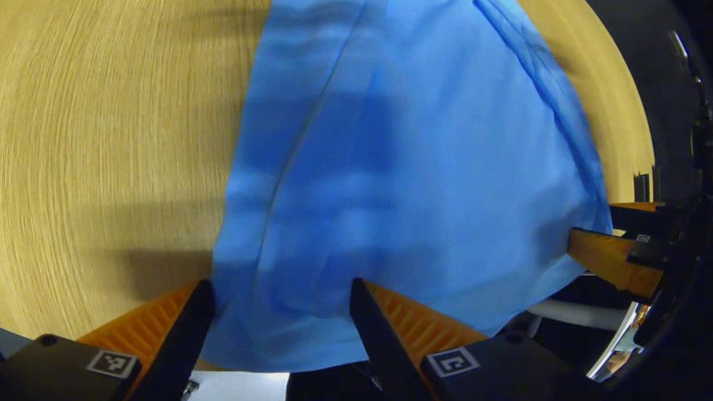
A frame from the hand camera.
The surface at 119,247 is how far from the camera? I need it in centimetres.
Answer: 11.5 cm
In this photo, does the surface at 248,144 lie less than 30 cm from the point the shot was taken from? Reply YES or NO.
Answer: YES
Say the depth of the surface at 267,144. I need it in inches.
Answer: 5.5 in
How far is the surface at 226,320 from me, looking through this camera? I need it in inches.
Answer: 5.2 in
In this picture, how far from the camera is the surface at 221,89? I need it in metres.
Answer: 0.134 m
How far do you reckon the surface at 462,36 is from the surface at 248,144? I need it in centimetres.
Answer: 18.2 cm
